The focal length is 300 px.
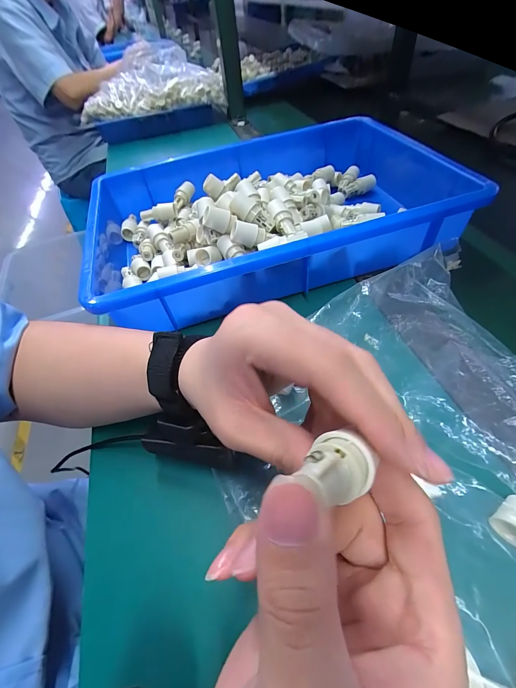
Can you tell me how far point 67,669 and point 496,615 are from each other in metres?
0.284

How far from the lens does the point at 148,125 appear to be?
2.589 ft

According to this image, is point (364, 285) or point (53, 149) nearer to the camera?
point (364, 285)

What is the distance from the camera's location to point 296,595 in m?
0.072

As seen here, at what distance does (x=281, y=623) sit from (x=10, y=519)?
0.755 ft

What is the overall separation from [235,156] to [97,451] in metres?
0.450

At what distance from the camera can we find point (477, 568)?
18.9cm

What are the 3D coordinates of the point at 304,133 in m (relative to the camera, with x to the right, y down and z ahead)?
(0.074, -0.332, 0.478)

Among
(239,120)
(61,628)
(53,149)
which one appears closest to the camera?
(61,628)

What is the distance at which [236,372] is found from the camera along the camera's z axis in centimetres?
13.8

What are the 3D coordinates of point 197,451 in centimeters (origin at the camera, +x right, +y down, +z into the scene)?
(-4.1, 7.4, 20.7)

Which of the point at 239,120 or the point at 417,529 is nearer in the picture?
the point at 417,529

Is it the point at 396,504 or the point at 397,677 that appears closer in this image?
the point at 397,677

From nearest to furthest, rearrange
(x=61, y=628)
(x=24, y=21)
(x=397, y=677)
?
(x=397, y=677)
(x=61, y=628)
(x=24, y=21)

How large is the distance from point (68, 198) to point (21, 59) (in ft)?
1.446

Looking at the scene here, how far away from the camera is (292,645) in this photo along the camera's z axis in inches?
2.74

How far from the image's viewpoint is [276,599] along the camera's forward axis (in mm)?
73

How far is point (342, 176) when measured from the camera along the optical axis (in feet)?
1.551

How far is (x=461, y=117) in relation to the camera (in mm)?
670

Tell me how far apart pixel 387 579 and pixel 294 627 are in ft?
0.189

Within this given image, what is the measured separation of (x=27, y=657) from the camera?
7.08 inches

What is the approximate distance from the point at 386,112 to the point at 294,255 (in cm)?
95.3

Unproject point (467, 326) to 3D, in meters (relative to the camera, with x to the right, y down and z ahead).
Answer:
(0.191, -0.015, 0.276)
